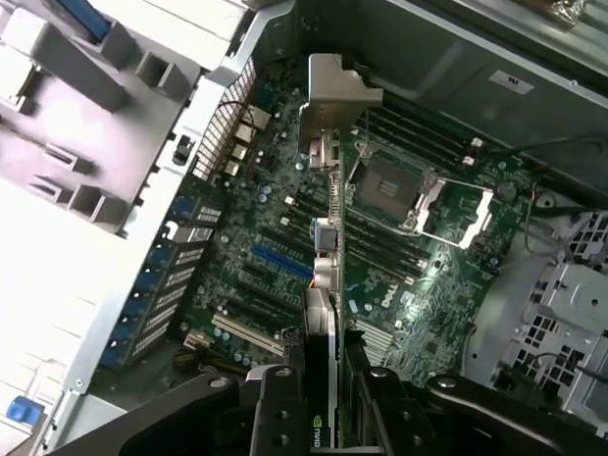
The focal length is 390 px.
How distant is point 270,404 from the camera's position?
0.088 meters

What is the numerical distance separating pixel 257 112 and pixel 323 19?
10.0 centimetres

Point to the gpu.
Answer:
[324,275]

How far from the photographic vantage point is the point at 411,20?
26.8 cm

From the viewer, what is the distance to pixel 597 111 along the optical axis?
10.67 inches

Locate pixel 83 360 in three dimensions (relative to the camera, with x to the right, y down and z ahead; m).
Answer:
(-0.144, 0.087, 0.249)

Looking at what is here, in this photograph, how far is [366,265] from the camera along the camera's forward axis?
1.318ft

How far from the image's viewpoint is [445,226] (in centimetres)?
40.4

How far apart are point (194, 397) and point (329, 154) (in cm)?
9.4

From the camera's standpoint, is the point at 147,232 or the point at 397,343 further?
the point at 397,343

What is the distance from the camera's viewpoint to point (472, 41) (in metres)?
0.258

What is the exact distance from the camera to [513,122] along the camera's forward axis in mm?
352

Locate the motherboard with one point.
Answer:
(401,285)

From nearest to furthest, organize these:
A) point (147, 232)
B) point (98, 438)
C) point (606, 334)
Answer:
point (98, 438) < point (147, 232) < point (606, 334)

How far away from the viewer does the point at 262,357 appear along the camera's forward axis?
39.8cm

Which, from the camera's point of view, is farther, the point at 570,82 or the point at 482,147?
the point at 482,147

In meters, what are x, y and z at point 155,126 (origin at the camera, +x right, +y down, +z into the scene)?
(-0.160, -0.110, 0.414)

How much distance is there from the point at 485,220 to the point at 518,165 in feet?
0.338

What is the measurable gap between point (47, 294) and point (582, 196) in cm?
59.5
